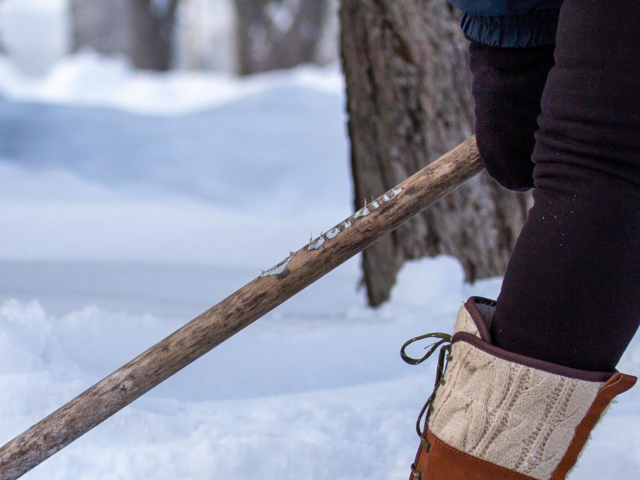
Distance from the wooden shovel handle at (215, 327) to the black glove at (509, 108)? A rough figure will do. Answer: 1 foot
